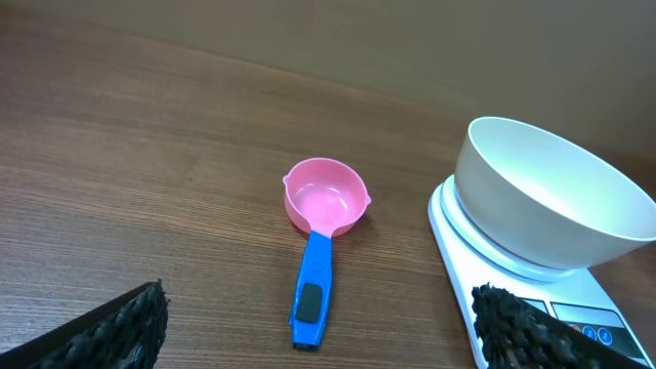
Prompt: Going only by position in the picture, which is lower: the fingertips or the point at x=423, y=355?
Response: the point at x=423, y=355

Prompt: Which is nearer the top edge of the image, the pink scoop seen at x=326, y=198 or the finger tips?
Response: the pink scoop seen at x=326, y=198

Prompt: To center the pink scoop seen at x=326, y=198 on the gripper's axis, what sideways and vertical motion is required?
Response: 0.002 meters left / 0.079 meters down

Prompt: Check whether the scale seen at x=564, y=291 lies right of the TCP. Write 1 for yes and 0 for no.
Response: 1

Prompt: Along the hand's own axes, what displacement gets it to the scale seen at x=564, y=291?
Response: 0.204 meters right / 0.136 meters down / 0.146 meters forward

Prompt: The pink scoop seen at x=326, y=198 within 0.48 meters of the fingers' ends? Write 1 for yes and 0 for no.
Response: 1

